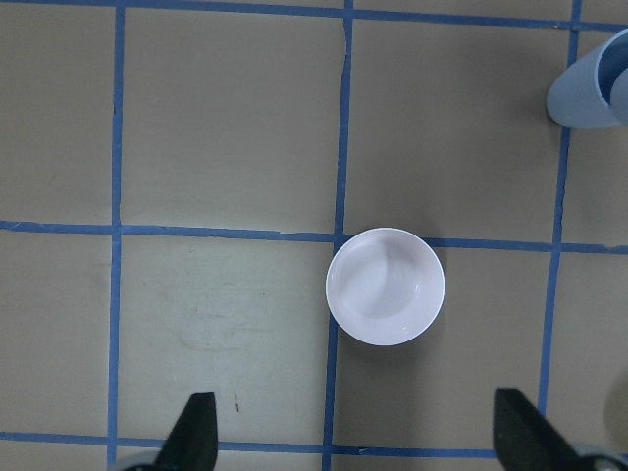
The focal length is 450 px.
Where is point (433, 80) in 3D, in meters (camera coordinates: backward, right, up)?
(-0.490, 0.125, 0.168)

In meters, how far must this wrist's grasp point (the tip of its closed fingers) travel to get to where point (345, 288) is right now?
0.34

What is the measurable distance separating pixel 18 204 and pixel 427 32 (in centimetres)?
47.8

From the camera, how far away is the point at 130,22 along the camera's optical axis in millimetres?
481

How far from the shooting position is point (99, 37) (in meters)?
0.48

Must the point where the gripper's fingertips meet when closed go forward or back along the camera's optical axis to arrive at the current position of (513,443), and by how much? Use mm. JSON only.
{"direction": "back", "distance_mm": 29}

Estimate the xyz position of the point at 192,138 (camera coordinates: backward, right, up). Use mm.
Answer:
(-491, -133, 106)

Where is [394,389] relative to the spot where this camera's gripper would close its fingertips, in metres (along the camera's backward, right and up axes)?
(-0.352, 0.076, -0.113)

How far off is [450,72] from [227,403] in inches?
17.32

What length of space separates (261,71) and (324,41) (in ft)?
0.24

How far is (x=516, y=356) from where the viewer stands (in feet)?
1.68

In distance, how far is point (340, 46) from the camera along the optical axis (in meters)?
0.49

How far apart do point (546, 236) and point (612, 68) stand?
179mm

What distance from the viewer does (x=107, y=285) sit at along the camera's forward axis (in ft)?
1.64

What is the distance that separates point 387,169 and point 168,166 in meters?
0.24

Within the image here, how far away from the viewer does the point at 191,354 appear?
50.7 cm

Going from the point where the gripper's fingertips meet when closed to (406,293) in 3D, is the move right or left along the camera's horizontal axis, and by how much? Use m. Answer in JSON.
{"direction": "right", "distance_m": 0.087}

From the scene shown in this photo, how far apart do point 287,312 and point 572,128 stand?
1.222ft

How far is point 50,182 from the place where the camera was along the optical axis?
0.49m

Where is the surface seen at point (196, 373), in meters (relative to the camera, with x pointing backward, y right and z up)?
(-0.508, -0.134, -0.152)

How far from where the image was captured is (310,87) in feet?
1.60

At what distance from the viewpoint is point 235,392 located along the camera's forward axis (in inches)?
20.10
